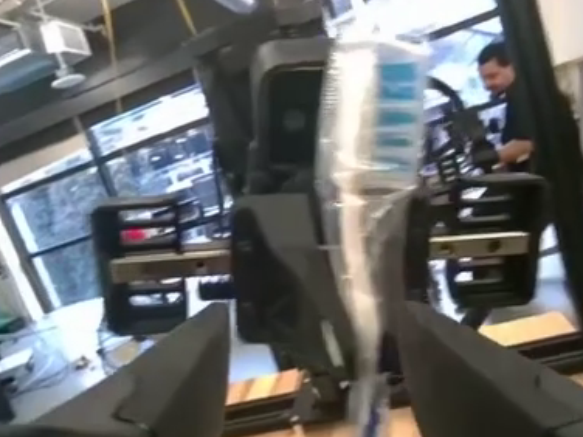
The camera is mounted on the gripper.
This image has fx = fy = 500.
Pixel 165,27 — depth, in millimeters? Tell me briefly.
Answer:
Pixel 165,27 is at a depth of 4822 mm.
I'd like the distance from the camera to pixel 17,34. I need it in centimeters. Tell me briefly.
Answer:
The estimated depth of pixel 17,34 from the camera is 452.6 cm.
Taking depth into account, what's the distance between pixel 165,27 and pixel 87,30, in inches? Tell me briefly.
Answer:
The straight-line distance between pixel 165,27 and pixel 87,30 is 32.3 in.
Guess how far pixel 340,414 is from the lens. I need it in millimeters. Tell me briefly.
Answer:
The distance between the lens and pixel 340,414 is 727 mm.
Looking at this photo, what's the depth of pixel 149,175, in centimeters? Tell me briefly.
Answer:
Looking through the camera, pixel 149,175 is about 501.0 cm away.
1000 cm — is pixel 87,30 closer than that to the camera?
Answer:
yes
